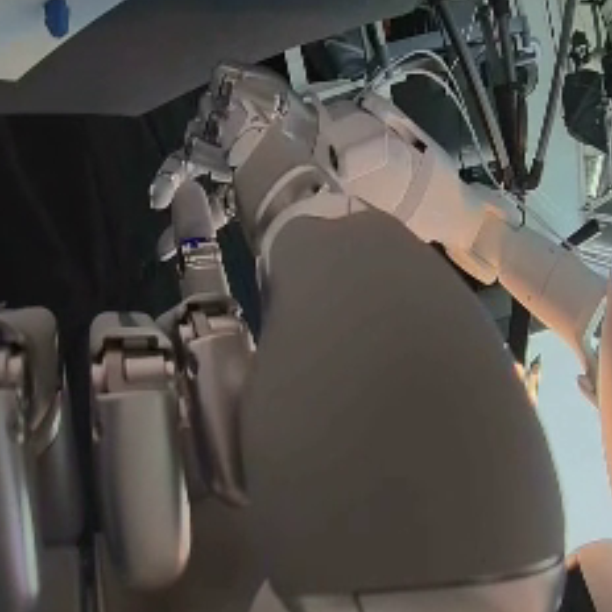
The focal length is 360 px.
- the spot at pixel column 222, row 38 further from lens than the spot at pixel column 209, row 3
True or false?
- True.
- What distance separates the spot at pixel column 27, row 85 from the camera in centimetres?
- It's roughly 29.2cm from the lens.
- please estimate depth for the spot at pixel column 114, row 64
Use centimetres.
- The depth is 37.1cm.
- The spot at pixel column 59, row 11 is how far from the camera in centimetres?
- Estimated at 18.5cm.
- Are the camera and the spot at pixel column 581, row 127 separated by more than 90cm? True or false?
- True.
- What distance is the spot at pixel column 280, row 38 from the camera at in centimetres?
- Roughly 53.9cm.
